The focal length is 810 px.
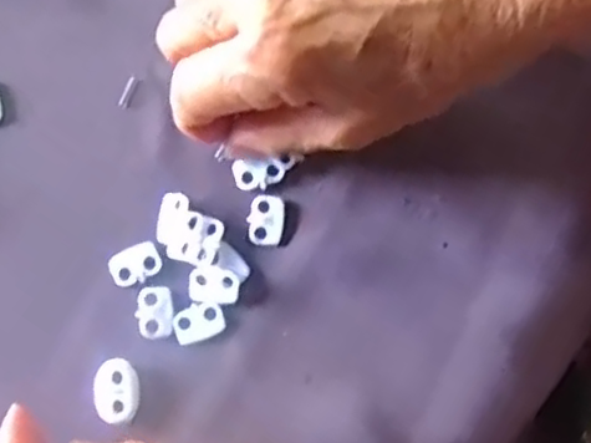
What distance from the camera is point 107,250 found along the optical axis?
305 mm

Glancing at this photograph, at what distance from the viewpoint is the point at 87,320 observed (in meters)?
0.300

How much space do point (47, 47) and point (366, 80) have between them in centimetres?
14.2

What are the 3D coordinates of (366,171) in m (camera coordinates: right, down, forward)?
(0.027, -0.019, 0.309)

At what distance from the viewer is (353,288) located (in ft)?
0.989

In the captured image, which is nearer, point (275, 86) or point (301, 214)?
point (275, 86)

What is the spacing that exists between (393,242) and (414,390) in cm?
5.4

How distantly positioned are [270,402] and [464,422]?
7.0 cm

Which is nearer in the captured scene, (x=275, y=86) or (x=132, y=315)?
(x=275, y=86)

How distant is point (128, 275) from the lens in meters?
0.302

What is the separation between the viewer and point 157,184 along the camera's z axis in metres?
0.308

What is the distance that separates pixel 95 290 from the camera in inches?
11.89

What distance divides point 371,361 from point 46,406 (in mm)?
121

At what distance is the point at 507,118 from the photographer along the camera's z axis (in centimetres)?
30.8

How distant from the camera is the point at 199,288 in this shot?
0.301 m

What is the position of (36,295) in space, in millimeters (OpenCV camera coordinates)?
(-98, 28, 303)

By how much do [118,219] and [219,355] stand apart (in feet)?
0.210

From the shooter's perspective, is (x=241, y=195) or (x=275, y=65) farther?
(x=241, y=195)

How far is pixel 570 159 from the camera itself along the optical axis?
12.15 inches

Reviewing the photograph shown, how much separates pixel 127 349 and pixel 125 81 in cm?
10.3

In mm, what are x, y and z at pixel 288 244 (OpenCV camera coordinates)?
(-3, 9, 306)
